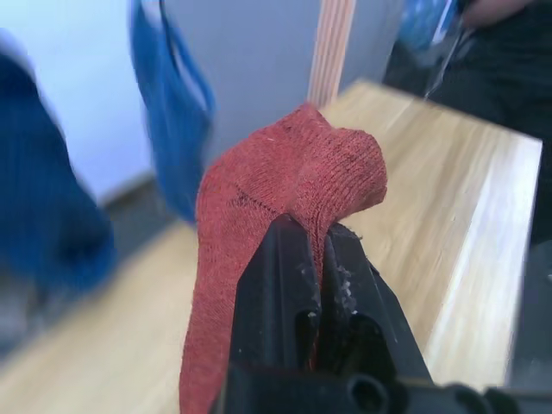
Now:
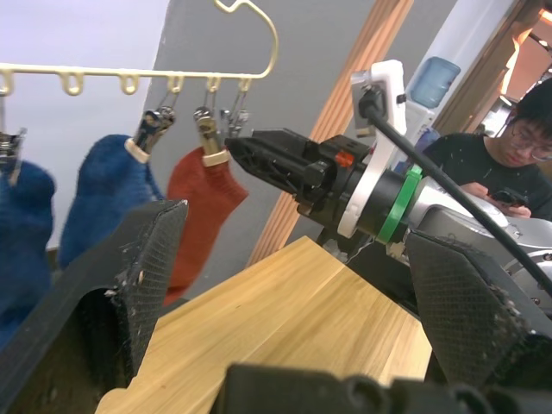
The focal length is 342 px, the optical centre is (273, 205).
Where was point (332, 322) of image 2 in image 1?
[412, 155]
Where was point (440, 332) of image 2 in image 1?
on the gripper
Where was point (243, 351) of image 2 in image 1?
hidden
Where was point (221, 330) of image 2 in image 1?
hidden
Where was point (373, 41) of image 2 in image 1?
out of view
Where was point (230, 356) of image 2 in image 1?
hidden
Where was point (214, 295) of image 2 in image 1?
hidden
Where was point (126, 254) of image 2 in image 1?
on the gripper
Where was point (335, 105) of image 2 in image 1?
out of view
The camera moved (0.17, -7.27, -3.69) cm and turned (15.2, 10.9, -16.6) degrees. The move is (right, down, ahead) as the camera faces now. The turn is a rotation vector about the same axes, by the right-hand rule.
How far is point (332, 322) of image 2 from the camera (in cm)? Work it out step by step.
Same point in image 1: (412, 155)
Lens distortion: small
Without the rotation = (412, 155) rotated by (-15.2, -10.9, 16.6) degrees = (337, 276)
Disparity in y = 276 − 322 = -46 px
Pixels from centre = 276 − 205 = 71 px
Depth = (focal length × move down − pixels from centre × move ahead) ÷ disparity = (342 × (-7.27) − 71 × (-3.69)) ÷ (-46) = (-2486.34 − (-261.99)) ÷ (-46) = -2224.35 ÷ (-46) = 48.4 cm
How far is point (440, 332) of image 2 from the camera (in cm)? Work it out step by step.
Same point in image 1: it moves with the camera, so can't triangulate
Depth ≈ 8.5 cm
